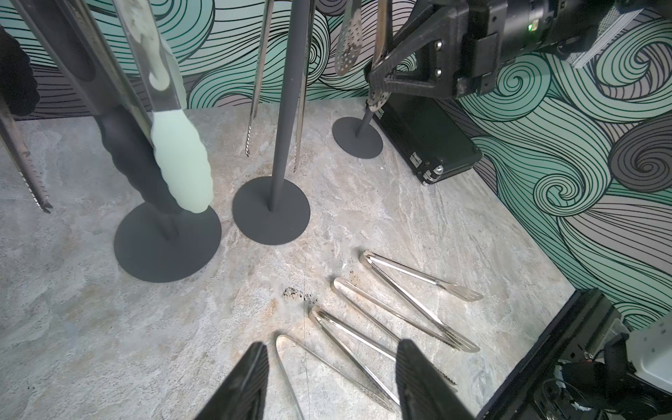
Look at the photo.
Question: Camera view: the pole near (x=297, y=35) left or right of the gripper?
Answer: left

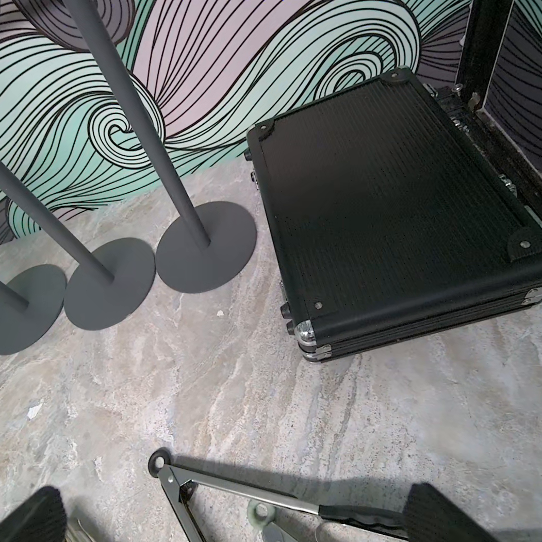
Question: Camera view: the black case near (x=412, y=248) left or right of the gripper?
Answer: right

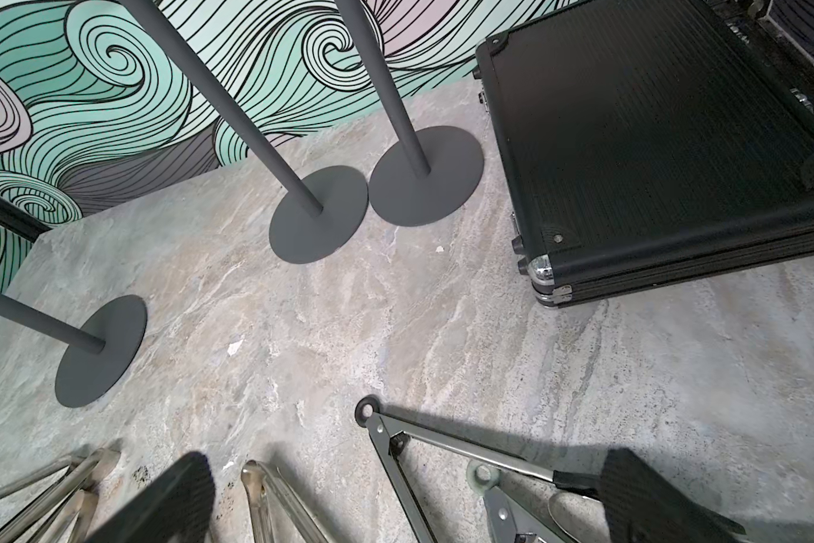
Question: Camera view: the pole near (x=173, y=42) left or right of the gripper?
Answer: left

